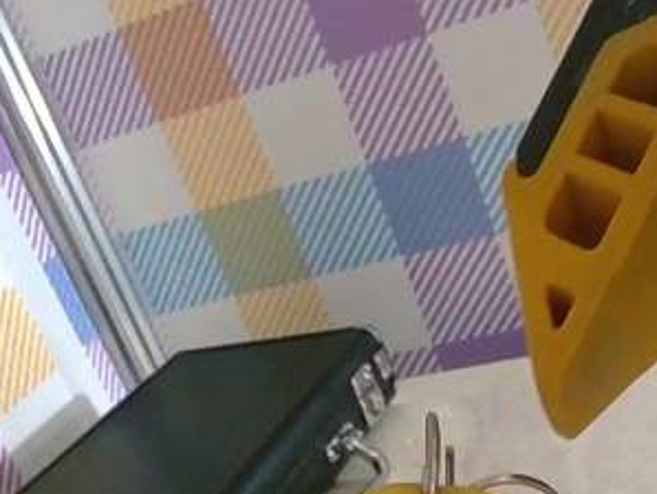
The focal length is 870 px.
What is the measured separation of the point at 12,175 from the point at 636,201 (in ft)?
2.524

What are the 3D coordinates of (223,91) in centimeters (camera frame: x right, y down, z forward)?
(-8.9, -13.4, 75.5)

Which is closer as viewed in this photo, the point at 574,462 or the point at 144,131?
the point at 574,462

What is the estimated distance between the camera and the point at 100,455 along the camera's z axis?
618 millimetres

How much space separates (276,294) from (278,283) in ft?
0.038

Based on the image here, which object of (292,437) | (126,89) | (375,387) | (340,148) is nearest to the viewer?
(292,437)

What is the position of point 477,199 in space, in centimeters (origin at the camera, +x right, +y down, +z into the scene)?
(12.4, -4.0, 71.2)

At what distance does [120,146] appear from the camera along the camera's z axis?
31.96 inches

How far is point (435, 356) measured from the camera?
30.81 inches

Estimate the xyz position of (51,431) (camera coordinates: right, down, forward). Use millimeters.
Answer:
(-239, 160, 789)

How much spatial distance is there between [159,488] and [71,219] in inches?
14.06

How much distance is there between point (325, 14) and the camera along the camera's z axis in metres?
0.697

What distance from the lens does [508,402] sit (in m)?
0.606

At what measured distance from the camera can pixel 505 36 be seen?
2.143ft

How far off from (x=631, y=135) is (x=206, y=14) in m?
0.650

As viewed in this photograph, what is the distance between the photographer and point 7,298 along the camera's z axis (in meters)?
0.778

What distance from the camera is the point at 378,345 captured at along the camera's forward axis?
2.147 ft

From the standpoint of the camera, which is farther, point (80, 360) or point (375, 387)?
point (80, 360)

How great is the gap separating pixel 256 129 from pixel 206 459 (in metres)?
0.311

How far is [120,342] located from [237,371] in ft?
0.775

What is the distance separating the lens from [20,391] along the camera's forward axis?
769 millimetres

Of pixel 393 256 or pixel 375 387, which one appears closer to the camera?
pixel 375 387

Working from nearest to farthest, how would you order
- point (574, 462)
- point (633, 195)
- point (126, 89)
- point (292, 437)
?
point (633, 195) < point (574, 462) < point (292, 437) < point (126, 89)
